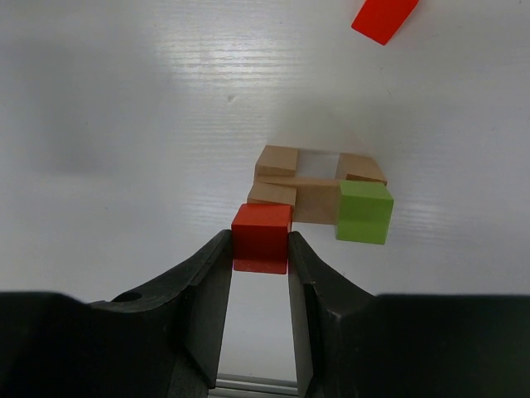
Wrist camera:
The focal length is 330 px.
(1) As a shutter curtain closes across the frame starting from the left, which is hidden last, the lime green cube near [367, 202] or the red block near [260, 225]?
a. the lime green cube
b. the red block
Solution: a. the lime green cube
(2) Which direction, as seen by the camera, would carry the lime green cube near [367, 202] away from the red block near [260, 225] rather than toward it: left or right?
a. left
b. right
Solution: b. right
